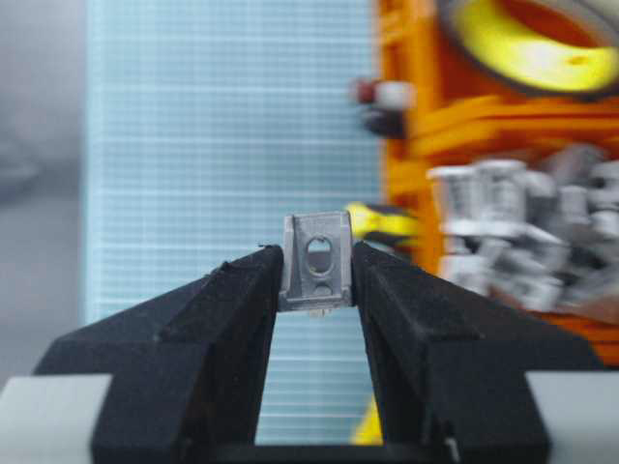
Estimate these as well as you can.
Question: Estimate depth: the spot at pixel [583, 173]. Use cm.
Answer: 32cm

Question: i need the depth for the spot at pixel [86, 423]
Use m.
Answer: 0.07m

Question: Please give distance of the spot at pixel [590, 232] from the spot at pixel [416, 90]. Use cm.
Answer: 11cm

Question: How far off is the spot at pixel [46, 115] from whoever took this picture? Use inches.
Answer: 23in

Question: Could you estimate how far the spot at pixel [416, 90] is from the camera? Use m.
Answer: 0.33m

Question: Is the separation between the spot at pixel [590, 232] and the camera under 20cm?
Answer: no

